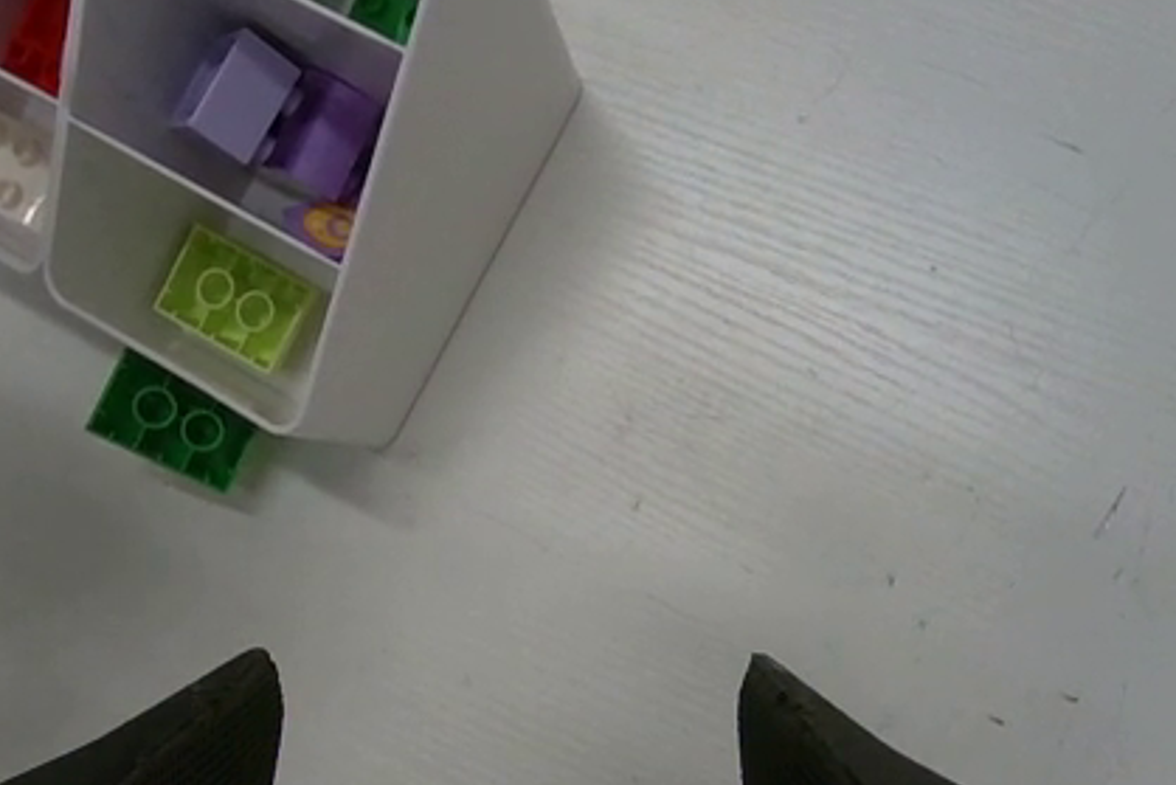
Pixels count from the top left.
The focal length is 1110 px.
Question: What sign is the lime-green lego @ (229, 294)'s horizontal offset from centre if rightward counts as positive, negative or positive?
Answer: negative

Question: If you ran np.fliplr on the photo, which side would the green lego @ (386, 7) appear on, left or right?
Answer: right

Question: Reading the image line by line, starting at the top like a page of text, which of the green lego @ (386, 7) or the lime-green lego @ (229, 294) comes earlier?
Answer: the green lego

